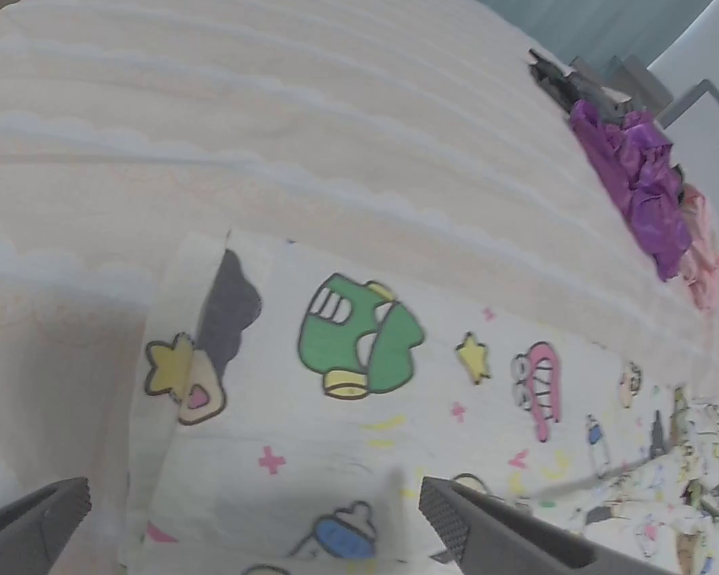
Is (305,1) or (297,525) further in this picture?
(305,1)

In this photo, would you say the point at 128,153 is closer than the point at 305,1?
Yes

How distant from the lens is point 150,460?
82 mm

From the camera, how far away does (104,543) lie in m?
0.064

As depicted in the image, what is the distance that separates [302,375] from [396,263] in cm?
7.6

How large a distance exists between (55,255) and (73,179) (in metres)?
0.039

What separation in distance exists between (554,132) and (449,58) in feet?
0.573

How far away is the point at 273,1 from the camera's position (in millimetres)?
276

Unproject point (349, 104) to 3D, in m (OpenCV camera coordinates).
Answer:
(-0.002, -0.121, 0.223)

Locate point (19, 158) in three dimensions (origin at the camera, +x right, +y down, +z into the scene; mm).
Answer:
(-139, -61, 100)

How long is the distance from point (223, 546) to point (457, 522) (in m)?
0.064

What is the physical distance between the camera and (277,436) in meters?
0.104

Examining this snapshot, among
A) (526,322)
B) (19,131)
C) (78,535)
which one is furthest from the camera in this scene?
(526,322)

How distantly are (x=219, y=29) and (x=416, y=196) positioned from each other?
186mm

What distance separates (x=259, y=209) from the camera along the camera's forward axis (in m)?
0.146

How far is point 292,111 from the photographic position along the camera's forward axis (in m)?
0.192

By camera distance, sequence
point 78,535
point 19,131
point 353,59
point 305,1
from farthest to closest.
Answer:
point 305,1
point 353,59
point 19,131
point 78,535

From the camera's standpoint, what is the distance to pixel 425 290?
0.557 feet

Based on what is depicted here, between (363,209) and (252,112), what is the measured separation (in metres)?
0.081

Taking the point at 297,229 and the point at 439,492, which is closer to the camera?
the point at 439,492

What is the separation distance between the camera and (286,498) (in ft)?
0.309

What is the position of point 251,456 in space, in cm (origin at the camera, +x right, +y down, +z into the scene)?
(-3.1, 5.2, 9.7)

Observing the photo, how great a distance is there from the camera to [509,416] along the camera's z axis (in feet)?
0.527
